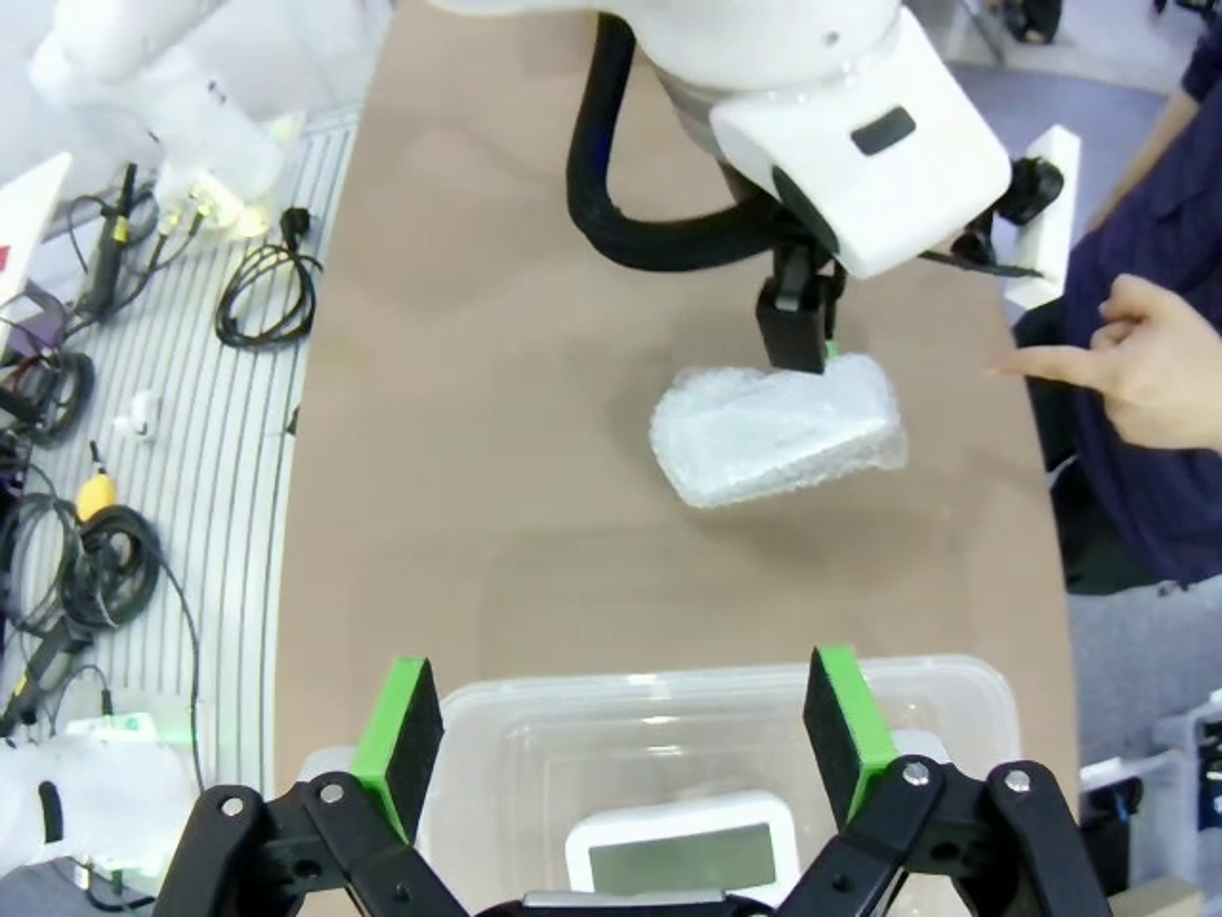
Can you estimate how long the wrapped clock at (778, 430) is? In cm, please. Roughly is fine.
16cm

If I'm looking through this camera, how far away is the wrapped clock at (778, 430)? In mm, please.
409mm

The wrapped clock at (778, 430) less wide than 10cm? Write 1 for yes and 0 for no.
1

